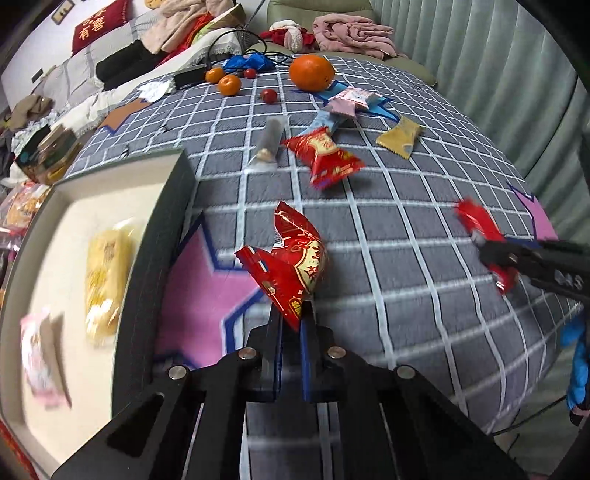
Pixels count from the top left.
1. Locate an open box and estimate the distance from the camera (inches). (Use "absent" if it's out of view.)
(162, 236), 5.1 inches
2. Point to a red-and-gold snack packet, then give the depth in inches. (Use "absent" if it's out of view.)
(291, 265), 4.3 inches
3. What distance separates the spot at (148, 353) from the camera? (in inches) Reply in plain English.
From the viewpoint of this photo, the spot at (148, 353) is 4.0 inches away.
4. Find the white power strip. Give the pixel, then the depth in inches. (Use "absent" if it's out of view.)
absent
